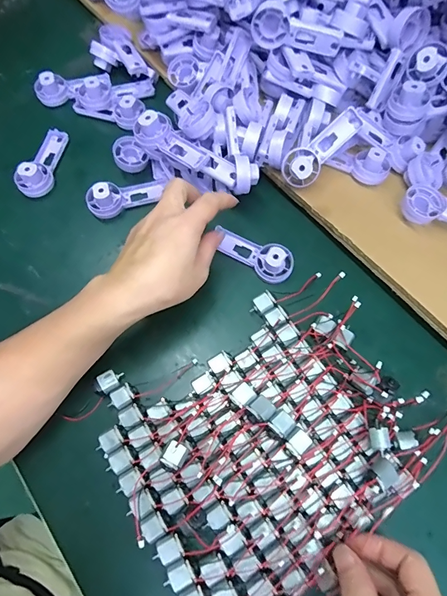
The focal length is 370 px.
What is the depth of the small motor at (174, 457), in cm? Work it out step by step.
Edge pixels: (181, 443), (167, 468)
True size ≈ 2.5 cm
Apparent size = √((181 - 167)² + (468 - 443)²) = 29 px
Distance = focal length × true size / apparent size = 370 × 2.5 / 29 = 31.9 cm
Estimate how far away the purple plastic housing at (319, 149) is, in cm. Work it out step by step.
Edge pixels: (285, 182), (356, 111)
True size ≈ 10.5 cm
Apparent size = √((356 - 285)² + (182 - 111)²) = 100 px
Distance = focal length × true size / apparent size = 370 × 10.5 / 100 = 38.9 cm
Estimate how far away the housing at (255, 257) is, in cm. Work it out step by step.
Edge pixels: (218, 247), (292, 270)
True size ≈ 8.4 cm
Apparent size = √((292 - 218)² + (270 - 247)²) = 77 px
Distance = focal length × true size / apparent size = 370 × 8.4 / 77 = 40.4 cm
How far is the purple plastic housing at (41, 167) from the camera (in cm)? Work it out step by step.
Edge pixels: (54, 128), (31, 198)
True size ≈ 8.7 cm
Apparent size = √((54 - 31)² + (198 - 128)²) = 74 px
Distance = focal length × true size / apparent size = 370 × 8.7 / 74 = 43.5 cm
